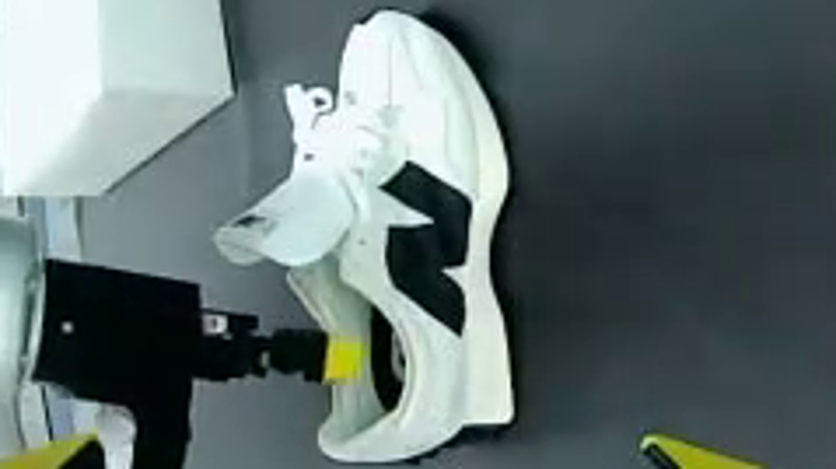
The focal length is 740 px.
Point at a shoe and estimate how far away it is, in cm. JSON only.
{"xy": [379, 222], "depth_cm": 43.0}
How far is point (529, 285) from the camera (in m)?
0.451
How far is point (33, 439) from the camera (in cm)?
135.5
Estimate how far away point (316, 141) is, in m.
0.460
